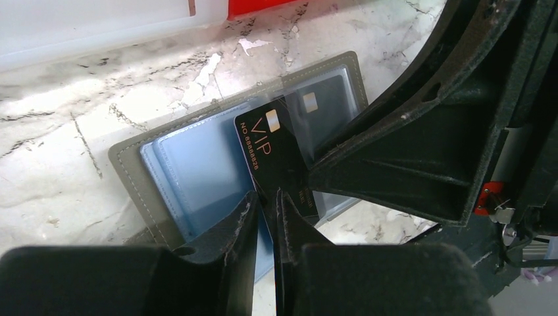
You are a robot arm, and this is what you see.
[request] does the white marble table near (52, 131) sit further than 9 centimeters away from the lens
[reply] yes
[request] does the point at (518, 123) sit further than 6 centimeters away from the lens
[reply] yes
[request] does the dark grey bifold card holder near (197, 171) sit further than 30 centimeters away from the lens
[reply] no
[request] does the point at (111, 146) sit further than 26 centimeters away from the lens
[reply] no
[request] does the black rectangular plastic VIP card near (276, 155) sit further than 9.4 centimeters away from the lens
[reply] yes
